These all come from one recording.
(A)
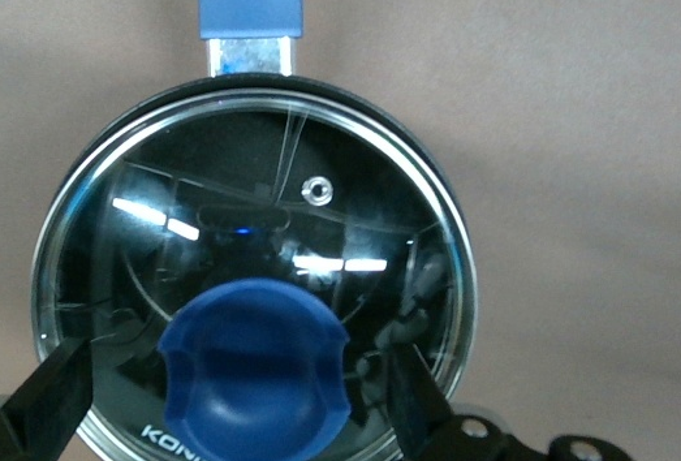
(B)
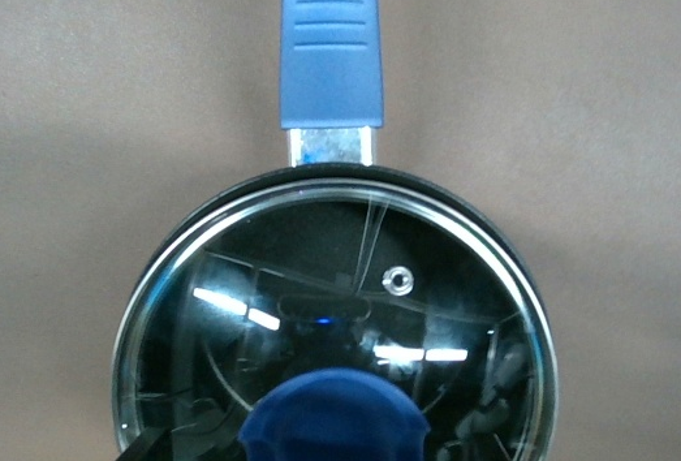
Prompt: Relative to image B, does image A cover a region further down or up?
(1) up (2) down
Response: (2) down

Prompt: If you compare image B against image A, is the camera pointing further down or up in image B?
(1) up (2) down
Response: (1) up

